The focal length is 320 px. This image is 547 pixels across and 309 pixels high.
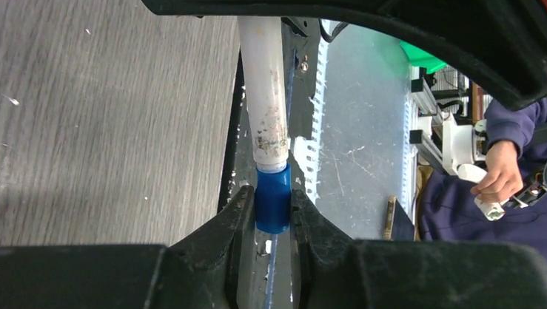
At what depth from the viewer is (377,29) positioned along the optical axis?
0.079m

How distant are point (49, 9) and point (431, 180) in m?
1.072

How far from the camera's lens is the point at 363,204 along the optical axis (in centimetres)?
44.9

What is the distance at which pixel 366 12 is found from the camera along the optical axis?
78 mm

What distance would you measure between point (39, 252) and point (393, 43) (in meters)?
0.639

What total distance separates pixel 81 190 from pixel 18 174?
0.027 m

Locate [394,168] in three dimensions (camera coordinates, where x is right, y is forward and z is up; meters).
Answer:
(0.216, 0.571, -0.026)

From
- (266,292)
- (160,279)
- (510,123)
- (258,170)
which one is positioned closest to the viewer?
(160,279)

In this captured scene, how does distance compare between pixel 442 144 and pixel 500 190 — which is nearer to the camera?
pixel 500 190

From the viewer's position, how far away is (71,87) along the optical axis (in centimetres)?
15.3

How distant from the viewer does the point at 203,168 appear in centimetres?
22.0

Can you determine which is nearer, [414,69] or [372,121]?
[372,121]

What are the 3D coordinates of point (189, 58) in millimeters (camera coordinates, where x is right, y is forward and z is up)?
(-56, 211, 64)

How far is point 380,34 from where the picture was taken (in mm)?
530

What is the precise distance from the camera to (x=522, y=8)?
0.064m

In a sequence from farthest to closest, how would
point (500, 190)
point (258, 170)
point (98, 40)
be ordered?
point (500, 190) → point (98, 40) → point (258, 170)

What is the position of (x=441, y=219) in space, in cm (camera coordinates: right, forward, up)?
(49.9, 94.1, -19.2)

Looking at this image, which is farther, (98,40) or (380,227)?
(380,227)

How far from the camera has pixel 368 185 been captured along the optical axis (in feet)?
1.526

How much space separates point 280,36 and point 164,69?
112mm

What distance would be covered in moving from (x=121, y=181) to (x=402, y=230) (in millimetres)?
510

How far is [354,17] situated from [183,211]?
0.538 ft

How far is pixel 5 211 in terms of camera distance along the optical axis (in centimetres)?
13.2
